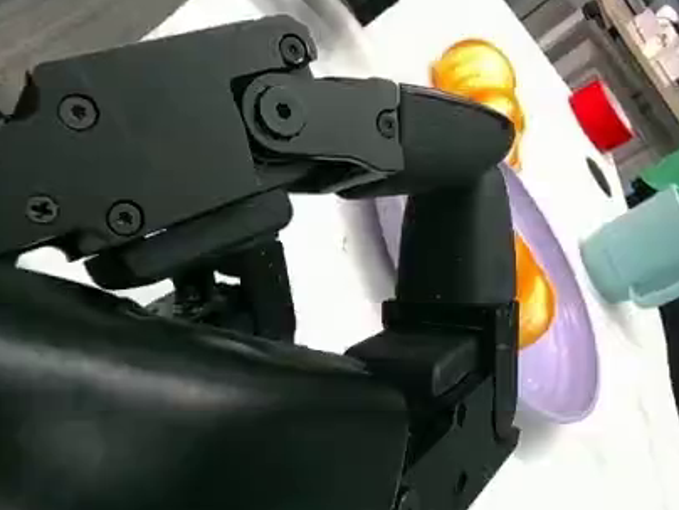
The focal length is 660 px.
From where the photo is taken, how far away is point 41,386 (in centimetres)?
5.5

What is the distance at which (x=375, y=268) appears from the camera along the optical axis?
307 mm

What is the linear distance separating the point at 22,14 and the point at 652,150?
5.458 ft

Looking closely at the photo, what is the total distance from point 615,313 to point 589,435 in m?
0.19

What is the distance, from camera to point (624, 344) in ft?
1.76

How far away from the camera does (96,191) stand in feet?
0.24

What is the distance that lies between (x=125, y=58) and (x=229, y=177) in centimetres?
1.7

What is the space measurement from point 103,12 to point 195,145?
1464 mm

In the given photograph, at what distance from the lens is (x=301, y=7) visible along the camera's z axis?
35.4cm

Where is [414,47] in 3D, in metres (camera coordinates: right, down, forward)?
(0.057, -0.156, 0.494)

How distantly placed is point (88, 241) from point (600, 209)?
69.4 cm

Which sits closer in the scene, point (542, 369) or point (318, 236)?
point (318, 236)

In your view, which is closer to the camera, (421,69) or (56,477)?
(56,477)

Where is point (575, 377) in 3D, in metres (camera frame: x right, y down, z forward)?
(0.137, 0.072, 0.371)

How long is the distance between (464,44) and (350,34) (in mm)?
107

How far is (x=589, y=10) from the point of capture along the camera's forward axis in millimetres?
1847

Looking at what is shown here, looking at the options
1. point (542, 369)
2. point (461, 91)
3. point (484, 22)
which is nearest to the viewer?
point (542, 369)

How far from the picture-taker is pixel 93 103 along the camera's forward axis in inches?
2.85

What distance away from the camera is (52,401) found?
0.181 ft

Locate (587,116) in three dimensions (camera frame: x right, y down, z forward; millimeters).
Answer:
(313, -175, 804)

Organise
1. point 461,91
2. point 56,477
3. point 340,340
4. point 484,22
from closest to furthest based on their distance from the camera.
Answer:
point 56,477 → point 340,340 → point 461,91 → point 484,22

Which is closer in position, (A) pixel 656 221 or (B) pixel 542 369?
(B) pixel 542 369

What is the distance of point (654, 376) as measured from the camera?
55.3 centimetres
